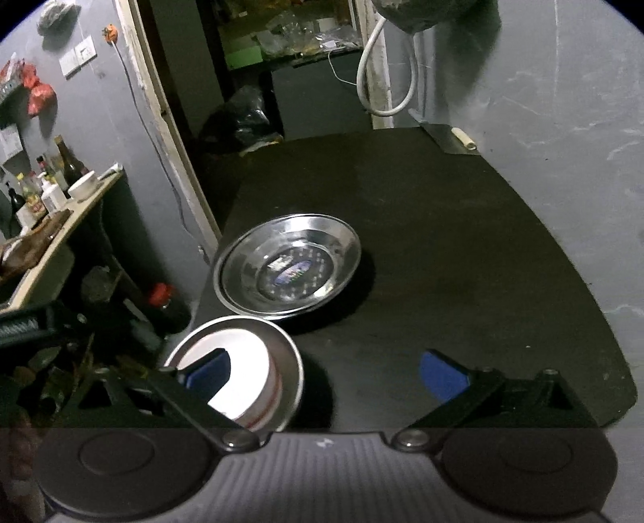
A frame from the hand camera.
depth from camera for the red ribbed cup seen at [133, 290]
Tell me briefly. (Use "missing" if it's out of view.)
missing
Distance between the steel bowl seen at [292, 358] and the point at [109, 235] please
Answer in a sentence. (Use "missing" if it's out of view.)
The 3D distance between the steel bowl seen at [292, 358] and the point at [109, 235] comes to 129.1 cm.
